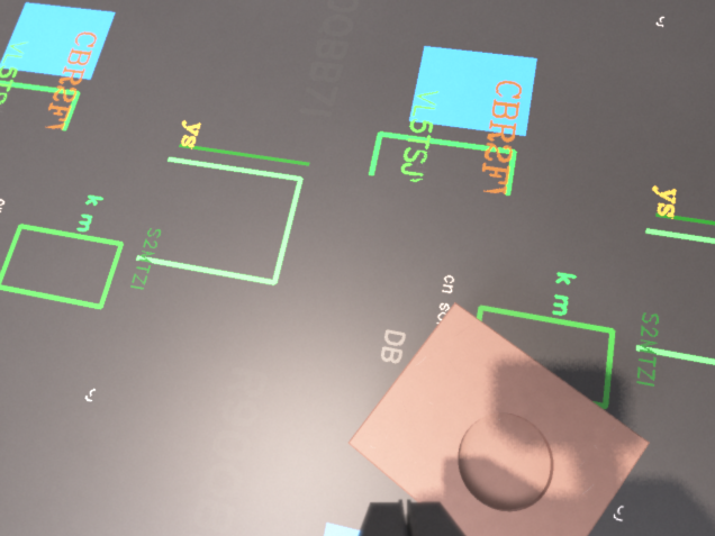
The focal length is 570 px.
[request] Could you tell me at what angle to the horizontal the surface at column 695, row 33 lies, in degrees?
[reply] About 0°.
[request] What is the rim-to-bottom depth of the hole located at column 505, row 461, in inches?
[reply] About 0.2 inches.
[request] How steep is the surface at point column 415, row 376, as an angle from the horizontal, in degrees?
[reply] About 0°.
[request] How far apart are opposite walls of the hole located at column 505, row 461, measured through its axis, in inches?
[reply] About 1.2 inches.
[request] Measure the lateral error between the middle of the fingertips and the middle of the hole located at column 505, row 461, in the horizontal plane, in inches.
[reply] About 1.2 inches.
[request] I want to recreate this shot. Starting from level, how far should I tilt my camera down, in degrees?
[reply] About 73°.
